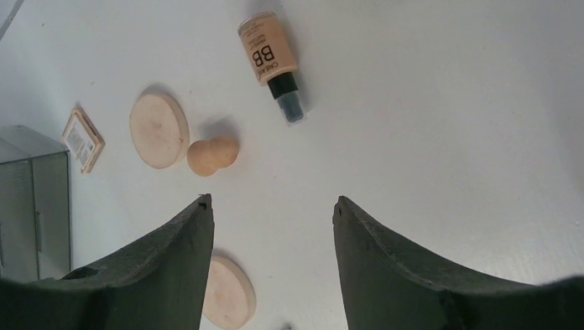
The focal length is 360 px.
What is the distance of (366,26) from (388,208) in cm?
15.0

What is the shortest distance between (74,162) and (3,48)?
0.811 feet

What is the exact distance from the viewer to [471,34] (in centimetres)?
25.2

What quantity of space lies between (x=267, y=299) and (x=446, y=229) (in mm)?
210

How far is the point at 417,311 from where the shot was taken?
6.5cm

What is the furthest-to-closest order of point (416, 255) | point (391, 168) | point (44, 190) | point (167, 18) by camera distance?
1. point (44, 190)
2. point (167, 18)
3. point (391, 168)
4. point (416, 255)

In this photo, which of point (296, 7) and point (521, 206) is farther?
point (296, 7)

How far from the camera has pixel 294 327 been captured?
0.389m

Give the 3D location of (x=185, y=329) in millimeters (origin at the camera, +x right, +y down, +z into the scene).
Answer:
(-30, 47, 102)

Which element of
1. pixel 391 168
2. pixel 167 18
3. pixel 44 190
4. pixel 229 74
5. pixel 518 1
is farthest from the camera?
pixel 44 190

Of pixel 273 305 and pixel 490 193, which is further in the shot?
pixel 273 305

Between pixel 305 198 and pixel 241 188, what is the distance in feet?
0.252

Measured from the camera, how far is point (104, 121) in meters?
0.481

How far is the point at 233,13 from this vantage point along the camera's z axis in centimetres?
34.2

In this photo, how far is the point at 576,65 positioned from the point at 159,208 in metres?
0.434

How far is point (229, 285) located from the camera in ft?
1.341

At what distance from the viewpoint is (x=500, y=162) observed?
261mm

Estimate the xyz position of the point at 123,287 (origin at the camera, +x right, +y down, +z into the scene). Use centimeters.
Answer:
(-2.9, 2.1, 6.1)

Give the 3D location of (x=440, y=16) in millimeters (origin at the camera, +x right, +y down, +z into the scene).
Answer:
(105, -106, 258)

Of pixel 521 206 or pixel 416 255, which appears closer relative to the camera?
pixel 416 255

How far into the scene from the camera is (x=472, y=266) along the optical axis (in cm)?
28.5

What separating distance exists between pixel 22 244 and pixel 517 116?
2.080 feet

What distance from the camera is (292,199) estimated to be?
35.5cm
